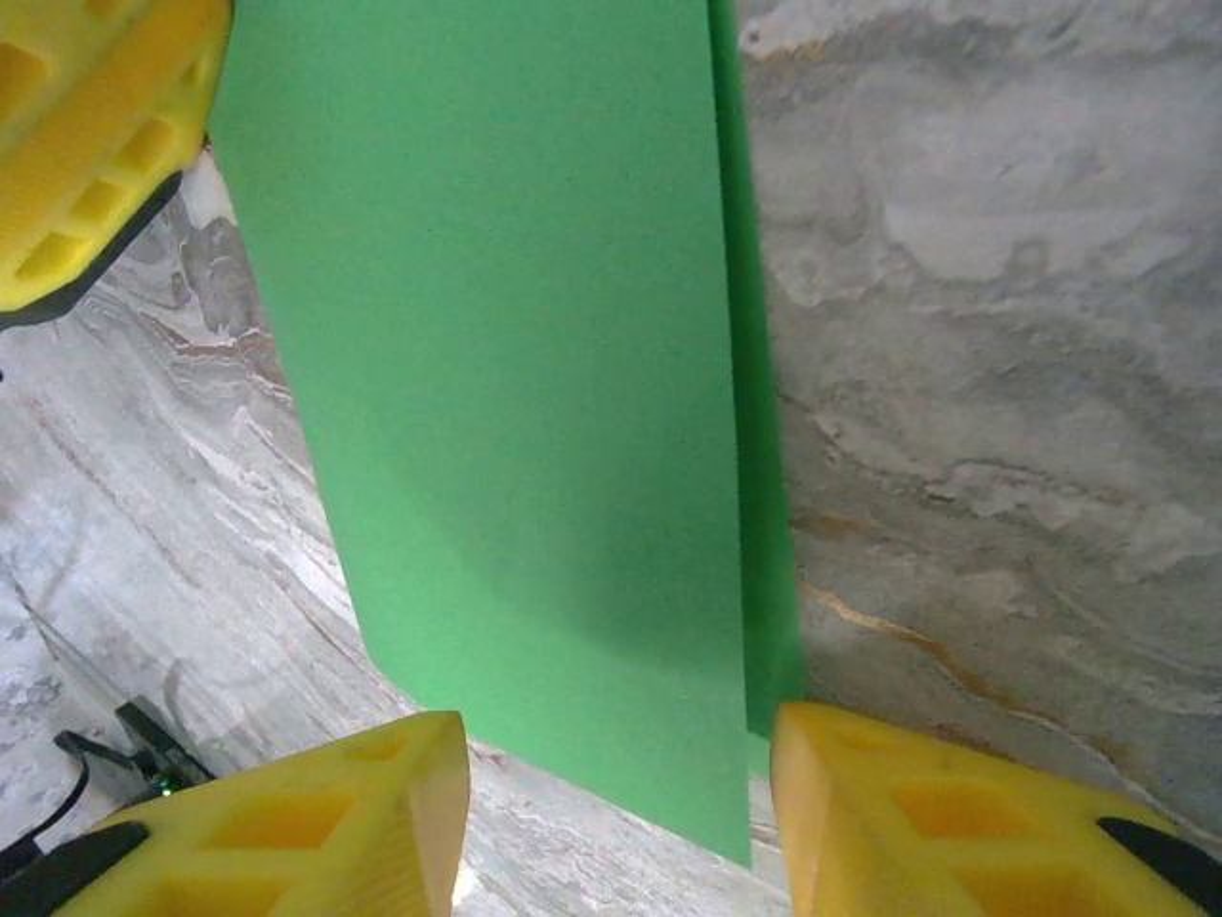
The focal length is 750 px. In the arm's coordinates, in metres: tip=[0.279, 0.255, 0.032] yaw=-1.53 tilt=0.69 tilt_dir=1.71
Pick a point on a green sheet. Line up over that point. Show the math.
Green sheet: pixel (478, 186)
Going straight down, the gripper lands at: (692, 669)
Gap right in the image ≈ -0.032 m
Gap up in the image ≈ 0.062 m
Image right, in the arm's axes = (cos(yaw), sin(yaw)) = (cos(-1.53), sin(-1.53)) = (0.041, -0.999)
Image up, in the arm's axes = (-sin(yaw), cos(yaw)) = (0.999, 0.041)
Move = gap right · image right + gap up · image up = -0.032 · (0.041, -0.999) + 0.062 · (0.999, 0.041) = (0.061, 0.035) m
Target = tip + move = (0.279, 0.255) + (0.061, 0.035) = (0.340, 0.290) m
Length of the move = √(0.061² + 0.035²) = 0.070 m
Lined up before moving (within 0.02 m)? 0.070 ≥ 0.02, so no
